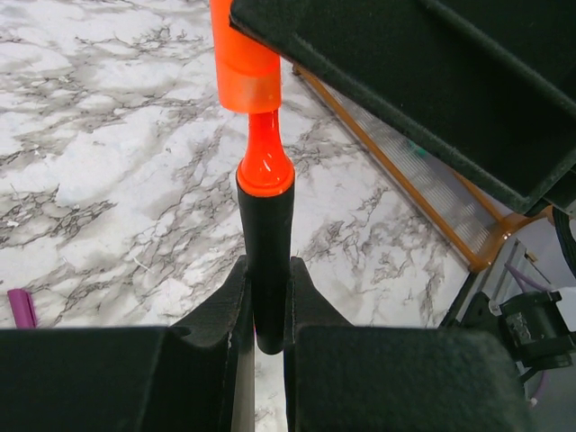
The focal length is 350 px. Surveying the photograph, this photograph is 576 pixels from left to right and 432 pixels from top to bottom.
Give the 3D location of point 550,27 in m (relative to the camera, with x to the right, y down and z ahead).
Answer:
(0.053, -0.039, 0.071)

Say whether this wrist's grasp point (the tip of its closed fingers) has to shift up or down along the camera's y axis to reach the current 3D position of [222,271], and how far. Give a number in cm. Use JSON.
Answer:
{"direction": "down", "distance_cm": 3.9}

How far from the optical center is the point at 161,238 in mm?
388

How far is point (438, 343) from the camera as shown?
0.108ft

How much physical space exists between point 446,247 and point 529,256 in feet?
0.81

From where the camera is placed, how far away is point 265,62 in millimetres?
78

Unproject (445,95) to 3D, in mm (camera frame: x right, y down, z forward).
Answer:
(34, -27, 77)

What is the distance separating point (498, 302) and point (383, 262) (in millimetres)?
234

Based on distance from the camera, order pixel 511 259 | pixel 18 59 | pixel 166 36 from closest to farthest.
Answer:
pixel 18 59 < pixel 166 36 < pixel 511 259

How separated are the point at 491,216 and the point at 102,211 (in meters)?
0.70

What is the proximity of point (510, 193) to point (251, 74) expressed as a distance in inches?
2.62

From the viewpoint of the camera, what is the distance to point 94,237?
1.168 feet

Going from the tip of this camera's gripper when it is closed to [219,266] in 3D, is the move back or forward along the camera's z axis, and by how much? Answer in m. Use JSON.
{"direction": "forward", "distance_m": 0.253}

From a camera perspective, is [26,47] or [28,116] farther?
[26,47]

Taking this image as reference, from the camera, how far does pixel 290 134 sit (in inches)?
22.61

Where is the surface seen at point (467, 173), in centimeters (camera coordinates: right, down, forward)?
(4.2, -1.1, 8.3)

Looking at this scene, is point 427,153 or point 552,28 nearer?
point 552,28

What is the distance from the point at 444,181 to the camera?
706 millimetres

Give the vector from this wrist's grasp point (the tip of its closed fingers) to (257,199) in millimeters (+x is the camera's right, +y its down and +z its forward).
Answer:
(-2, -24, -59)

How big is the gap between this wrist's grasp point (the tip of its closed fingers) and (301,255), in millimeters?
318

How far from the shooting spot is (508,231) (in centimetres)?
63.6

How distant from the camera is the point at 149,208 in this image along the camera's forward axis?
39.9 cm

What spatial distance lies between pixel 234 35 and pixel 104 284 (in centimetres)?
32.9

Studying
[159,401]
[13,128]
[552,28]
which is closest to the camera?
[159,401]

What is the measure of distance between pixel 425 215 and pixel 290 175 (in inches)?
23.44

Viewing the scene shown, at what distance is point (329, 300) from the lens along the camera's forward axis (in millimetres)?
450

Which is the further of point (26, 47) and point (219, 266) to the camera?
point (26, 47)
